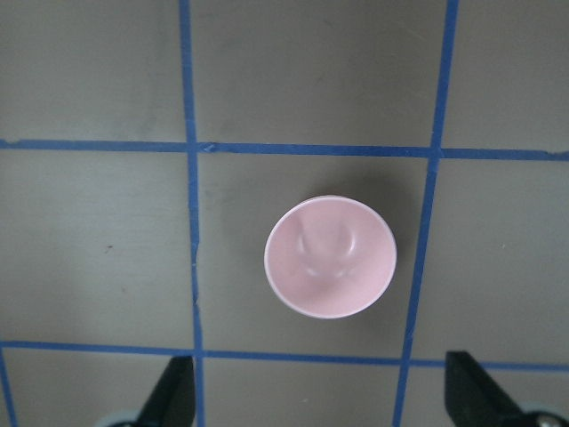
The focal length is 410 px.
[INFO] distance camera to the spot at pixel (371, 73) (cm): 38
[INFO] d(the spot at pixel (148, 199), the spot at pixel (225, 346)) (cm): 19
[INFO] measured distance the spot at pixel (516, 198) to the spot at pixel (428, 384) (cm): 23
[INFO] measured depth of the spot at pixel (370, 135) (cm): 39
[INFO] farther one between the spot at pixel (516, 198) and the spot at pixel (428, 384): spot at pixel (428, 384)
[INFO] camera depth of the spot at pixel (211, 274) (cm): 45
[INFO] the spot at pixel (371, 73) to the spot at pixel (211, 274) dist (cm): 26
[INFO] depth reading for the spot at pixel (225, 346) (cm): 47
